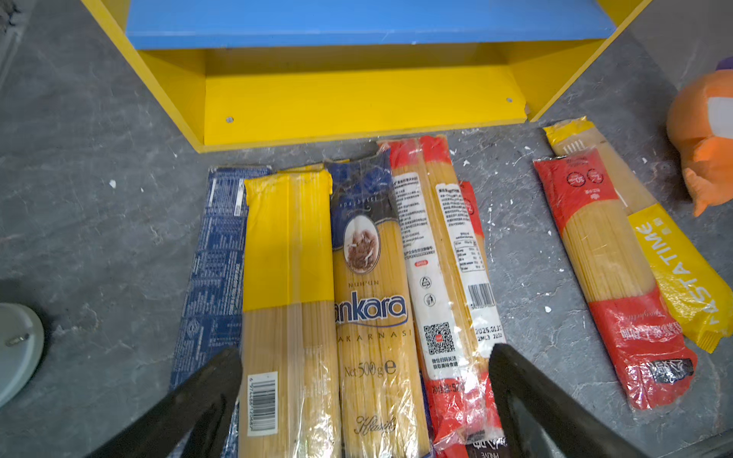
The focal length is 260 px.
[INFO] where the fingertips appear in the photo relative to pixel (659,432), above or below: above
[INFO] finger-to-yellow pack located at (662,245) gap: 44.9cm
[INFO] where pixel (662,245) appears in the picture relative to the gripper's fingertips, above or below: above
